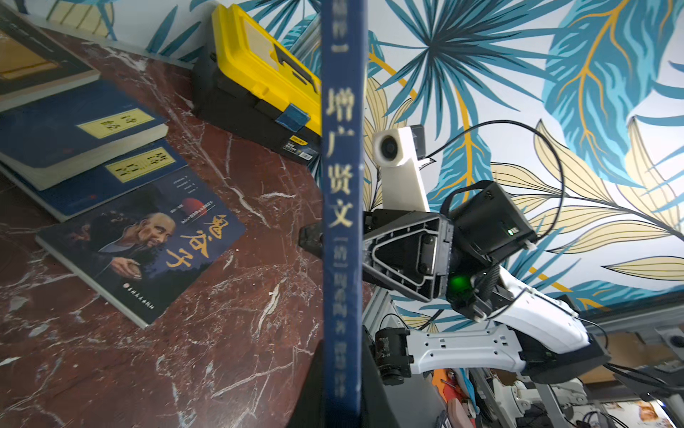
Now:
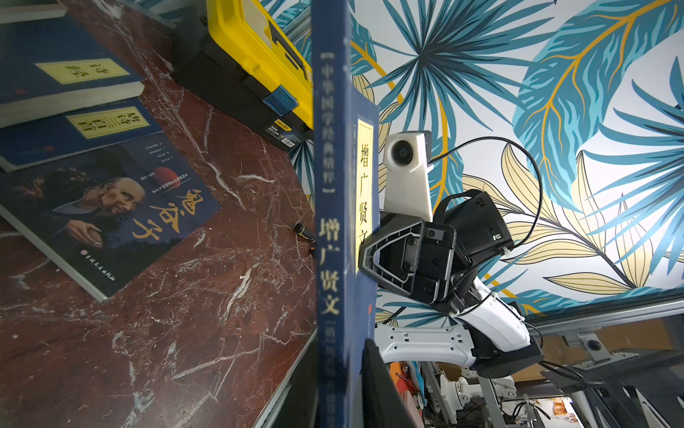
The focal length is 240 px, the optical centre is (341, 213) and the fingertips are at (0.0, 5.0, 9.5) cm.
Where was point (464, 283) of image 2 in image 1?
[485, 283]
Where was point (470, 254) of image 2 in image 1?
[488, 251]
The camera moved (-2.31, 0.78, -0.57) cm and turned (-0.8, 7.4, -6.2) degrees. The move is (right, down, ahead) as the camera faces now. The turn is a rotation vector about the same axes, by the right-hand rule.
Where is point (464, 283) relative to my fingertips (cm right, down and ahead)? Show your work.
Same point in image 1: (485, 283)
Lens distortion: small, but non-square pixels can throw off triangulation
Depth by eye ≈ 30.5 cm
Right of the camera ≈ 15.6 cm
Down from the camera ≈ 8.3 cm
From the fingertips = (right, down, depth) − fingertips = (15.6, 8.3, 30.5) − (0.0, 5.0, 9.5) = (15.6, 3.3, 21.0) cm
Would the fingertips close on that exact spot? no
